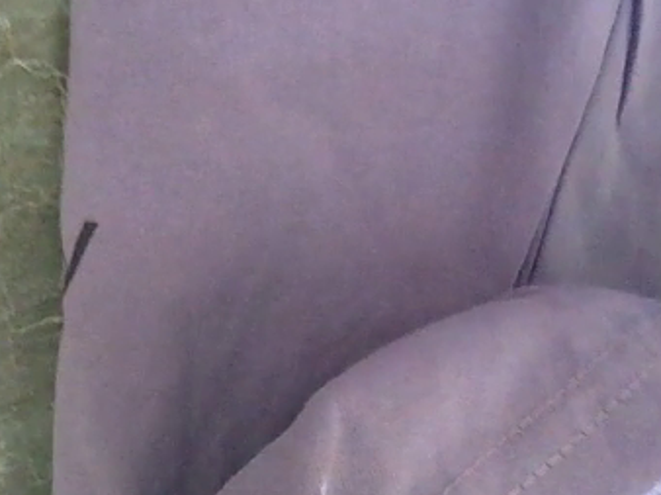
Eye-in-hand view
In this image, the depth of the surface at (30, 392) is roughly 6in.
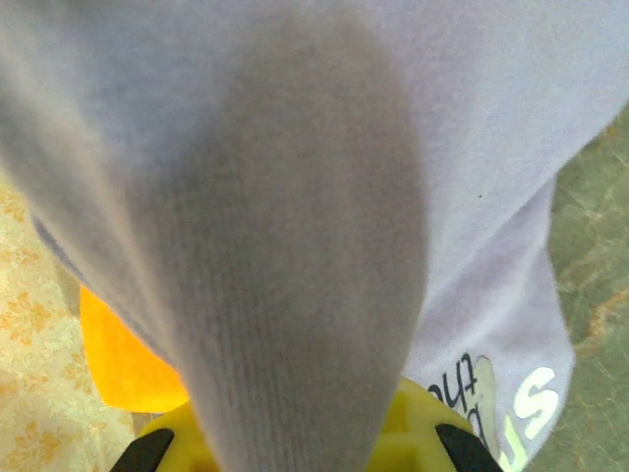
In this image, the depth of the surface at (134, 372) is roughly 13in.
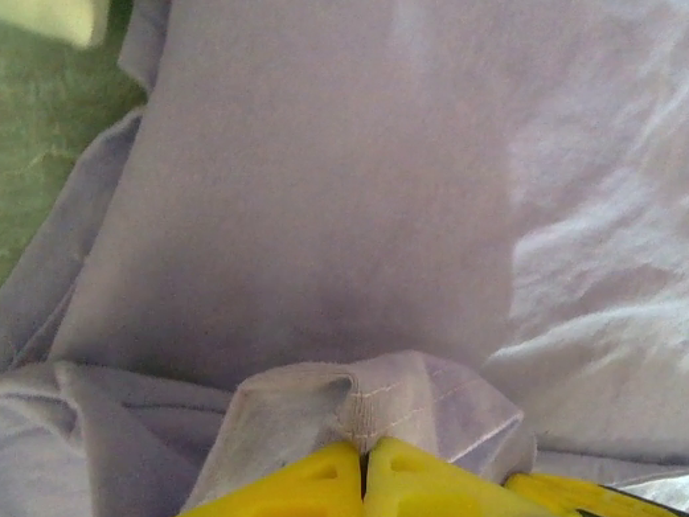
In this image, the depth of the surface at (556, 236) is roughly 8in.
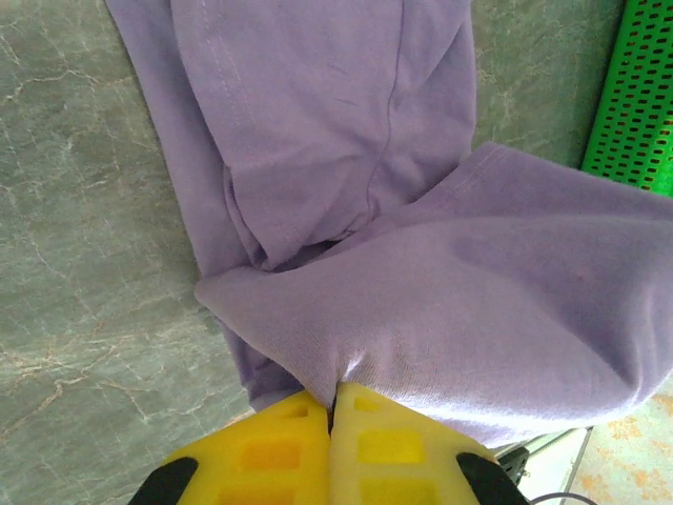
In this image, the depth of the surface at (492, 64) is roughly 11in.
